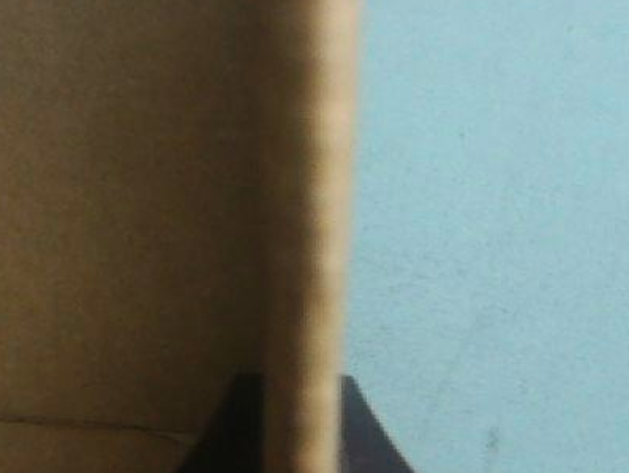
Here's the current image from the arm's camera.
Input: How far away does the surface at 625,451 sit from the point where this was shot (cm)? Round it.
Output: 37 cm
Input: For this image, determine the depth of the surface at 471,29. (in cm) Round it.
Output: 41 cm
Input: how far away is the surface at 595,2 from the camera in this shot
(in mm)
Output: 424 mm
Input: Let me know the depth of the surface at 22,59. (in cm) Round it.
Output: 15 cm
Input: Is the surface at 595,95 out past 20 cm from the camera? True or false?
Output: true
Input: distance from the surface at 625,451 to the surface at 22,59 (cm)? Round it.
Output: 32 cm
